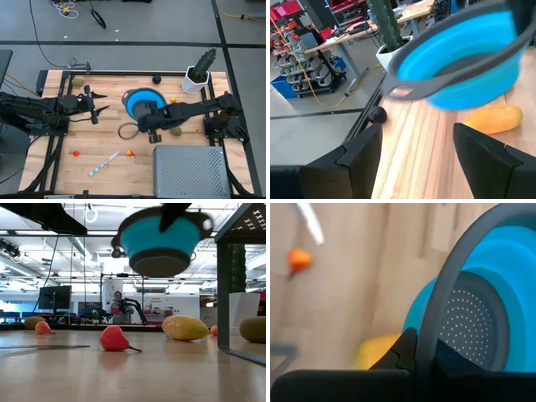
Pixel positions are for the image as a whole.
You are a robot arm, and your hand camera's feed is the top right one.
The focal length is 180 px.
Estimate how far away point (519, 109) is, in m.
0.364
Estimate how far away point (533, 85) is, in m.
0.440
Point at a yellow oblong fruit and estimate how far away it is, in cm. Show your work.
Pixel: (494, 119)
Opposite edges: (490, 106), (495, 133)
Apparent span = √((495 − 490)² + (133 − 106)²) = 27 px
Actual span ≈ 5.6 cm
Depth = focal length × actual span / apparent span = 180 × 5.6 / 27 = 37.3 cm
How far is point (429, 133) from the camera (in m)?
0.443
